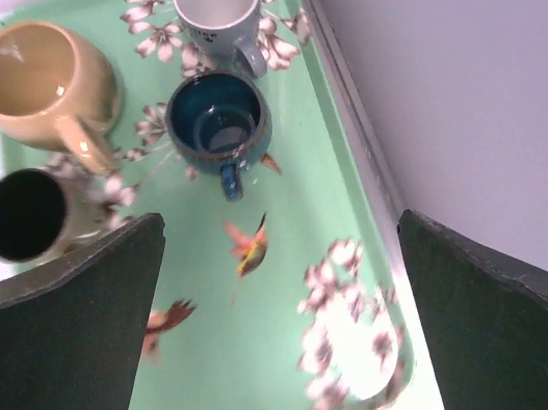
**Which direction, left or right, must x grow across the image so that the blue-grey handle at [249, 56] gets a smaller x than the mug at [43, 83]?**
left

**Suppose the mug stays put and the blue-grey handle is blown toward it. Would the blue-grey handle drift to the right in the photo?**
no

